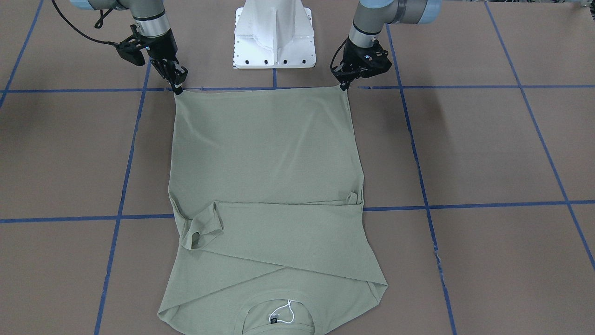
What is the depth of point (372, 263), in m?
0.777
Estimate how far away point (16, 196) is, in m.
0.819
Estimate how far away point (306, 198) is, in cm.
84.9
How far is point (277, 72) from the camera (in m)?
1.025
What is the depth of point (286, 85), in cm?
101.1
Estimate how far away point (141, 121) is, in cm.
92.5
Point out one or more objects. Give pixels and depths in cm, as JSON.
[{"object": "olive green long-sleeve shirt", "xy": [266, 198], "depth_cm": 84.2}]
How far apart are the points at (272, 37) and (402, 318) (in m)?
0.850
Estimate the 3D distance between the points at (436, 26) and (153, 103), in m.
0.993
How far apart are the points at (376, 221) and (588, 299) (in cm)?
53.7
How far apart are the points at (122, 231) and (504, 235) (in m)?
0.975
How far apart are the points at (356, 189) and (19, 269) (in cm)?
83.8
